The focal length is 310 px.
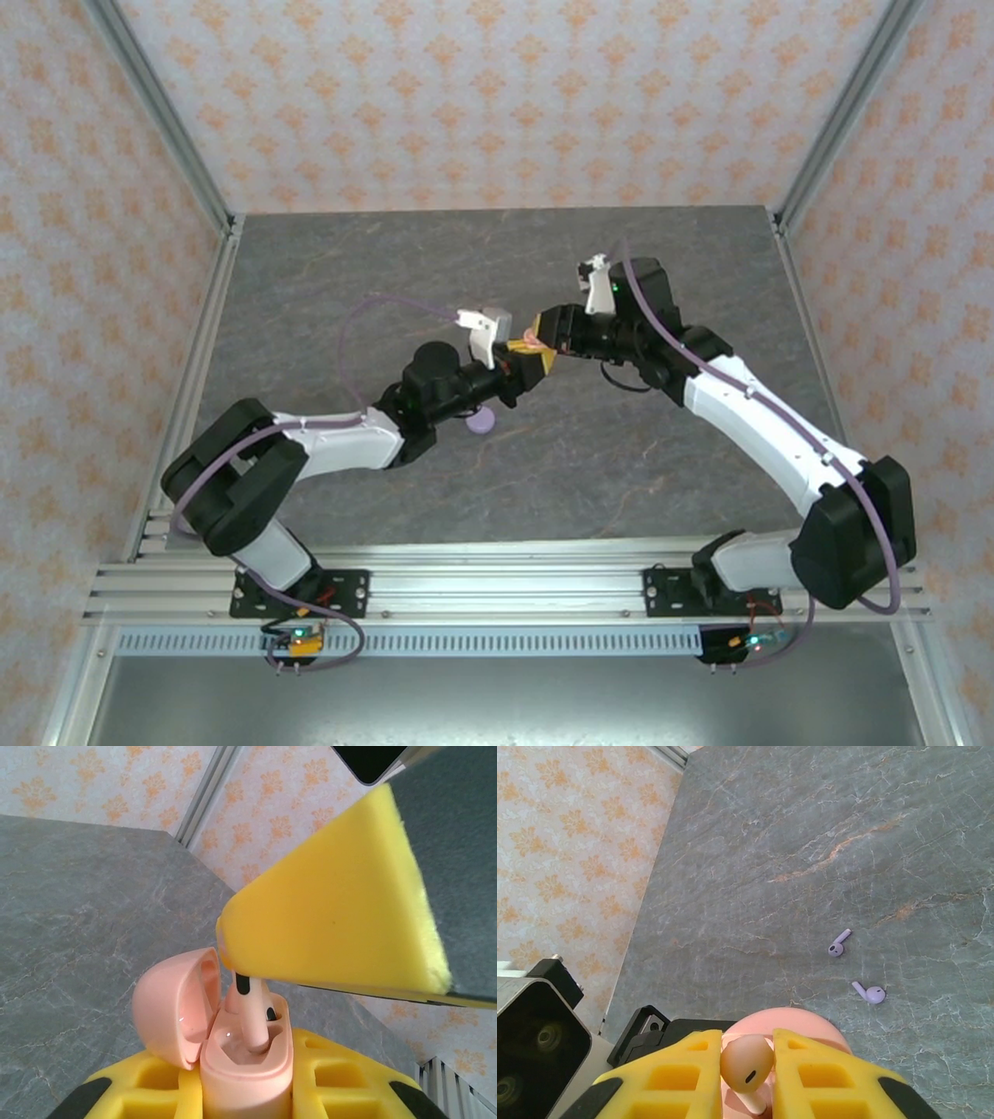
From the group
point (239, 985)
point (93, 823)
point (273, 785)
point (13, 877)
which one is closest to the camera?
point (239, 985)

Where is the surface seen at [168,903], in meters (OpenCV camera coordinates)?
(-0.124, -0.048, 0.495)

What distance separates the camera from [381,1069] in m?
0.064

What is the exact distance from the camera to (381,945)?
0.159 ft

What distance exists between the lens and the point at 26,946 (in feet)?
0.982

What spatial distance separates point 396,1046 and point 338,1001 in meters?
0.126

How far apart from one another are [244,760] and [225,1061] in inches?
28.56

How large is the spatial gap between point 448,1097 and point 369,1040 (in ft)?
0.523

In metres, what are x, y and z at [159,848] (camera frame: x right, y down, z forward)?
(-0.178, -0.175, 0.632)

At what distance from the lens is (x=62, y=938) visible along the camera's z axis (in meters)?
0.332

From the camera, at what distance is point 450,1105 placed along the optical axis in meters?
0.482

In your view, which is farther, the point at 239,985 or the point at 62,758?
the point at 62,758

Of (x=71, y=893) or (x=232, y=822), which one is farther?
(x=232, y=822)

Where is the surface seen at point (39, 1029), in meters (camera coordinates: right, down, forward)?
(-0.170, 0.079, 0.250)

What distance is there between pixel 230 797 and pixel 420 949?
2.393 ft

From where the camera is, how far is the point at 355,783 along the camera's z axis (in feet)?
1.850

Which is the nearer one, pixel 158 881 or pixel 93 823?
pixel 158 881

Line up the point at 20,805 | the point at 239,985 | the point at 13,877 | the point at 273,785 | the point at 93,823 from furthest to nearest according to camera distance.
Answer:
1. the point at 273,785
2. the point at 93,823
3. the point at 20,805
4. the point at 13,877
5. the point at 239,985

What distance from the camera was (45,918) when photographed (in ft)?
1.113

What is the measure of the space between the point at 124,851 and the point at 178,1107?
0.565 m

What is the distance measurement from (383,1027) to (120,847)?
1.916ft

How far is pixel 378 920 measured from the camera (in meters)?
0.048

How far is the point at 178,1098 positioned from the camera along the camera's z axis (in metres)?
0.056
